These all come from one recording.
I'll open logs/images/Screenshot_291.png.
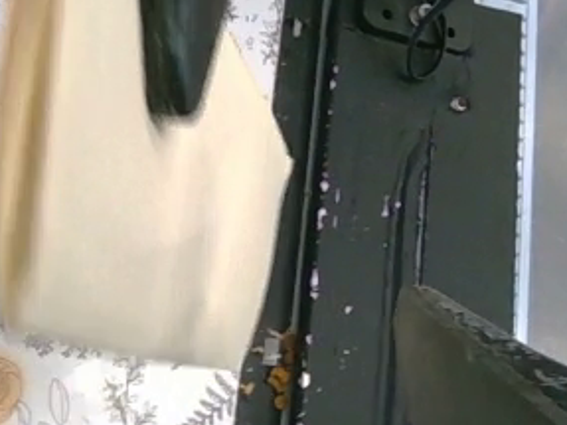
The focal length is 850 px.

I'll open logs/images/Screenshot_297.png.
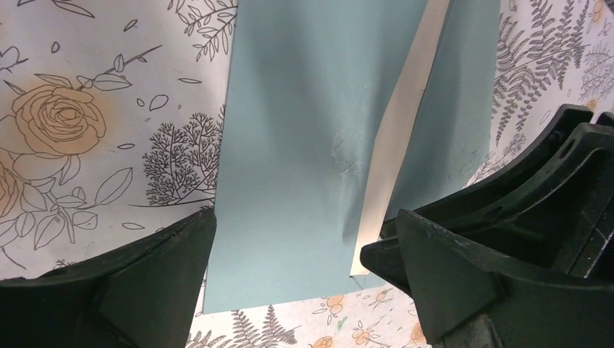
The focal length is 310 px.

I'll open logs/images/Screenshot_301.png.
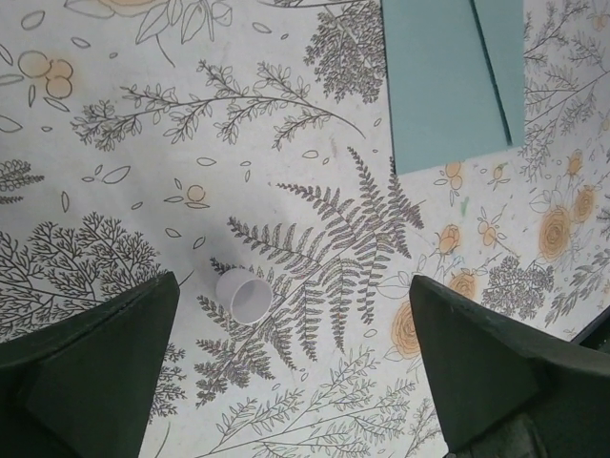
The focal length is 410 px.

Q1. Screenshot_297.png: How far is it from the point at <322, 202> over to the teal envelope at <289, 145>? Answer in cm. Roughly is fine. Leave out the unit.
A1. 4

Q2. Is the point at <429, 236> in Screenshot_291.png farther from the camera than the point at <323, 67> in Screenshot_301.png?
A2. yes

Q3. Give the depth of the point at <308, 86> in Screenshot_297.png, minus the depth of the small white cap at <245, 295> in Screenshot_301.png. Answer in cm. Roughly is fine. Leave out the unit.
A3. -4

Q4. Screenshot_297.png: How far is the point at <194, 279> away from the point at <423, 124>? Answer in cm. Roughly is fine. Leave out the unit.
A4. 15

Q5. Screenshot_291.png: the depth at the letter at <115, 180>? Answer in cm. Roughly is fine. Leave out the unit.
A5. 11

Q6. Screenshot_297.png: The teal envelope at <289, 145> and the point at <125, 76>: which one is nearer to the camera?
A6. point at <125, 76>

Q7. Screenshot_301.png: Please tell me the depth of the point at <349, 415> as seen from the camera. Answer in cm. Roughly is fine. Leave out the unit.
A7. 24

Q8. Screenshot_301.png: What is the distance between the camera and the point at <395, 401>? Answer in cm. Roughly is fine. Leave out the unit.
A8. 26

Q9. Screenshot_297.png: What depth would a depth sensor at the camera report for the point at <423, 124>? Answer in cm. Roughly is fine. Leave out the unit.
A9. 19

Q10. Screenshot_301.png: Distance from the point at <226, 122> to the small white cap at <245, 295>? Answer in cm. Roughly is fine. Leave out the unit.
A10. 8

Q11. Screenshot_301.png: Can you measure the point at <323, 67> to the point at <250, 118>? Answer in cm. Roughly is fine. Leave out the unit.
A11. 5

